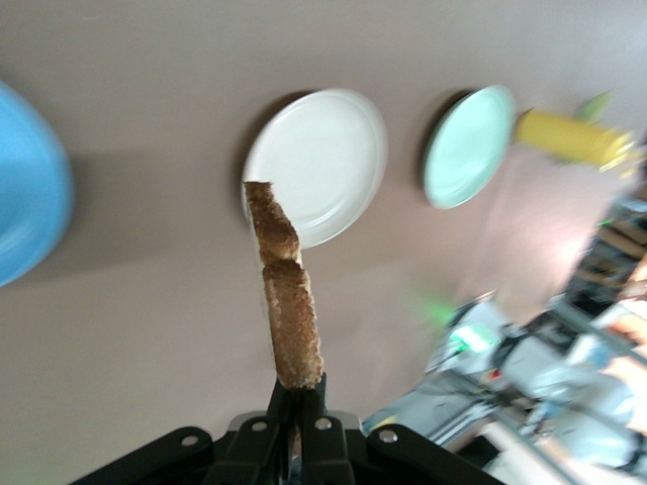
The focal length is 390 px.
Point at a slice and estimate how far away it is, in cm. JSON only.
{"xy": [288, 303], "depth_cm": 14.1}
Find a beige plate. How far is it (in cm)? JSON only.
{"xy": [334, 152], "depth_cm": 48.9}
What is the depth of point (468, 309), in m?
1.042
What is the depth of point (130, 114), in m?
0.344
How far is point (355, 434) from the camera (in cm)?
12.1
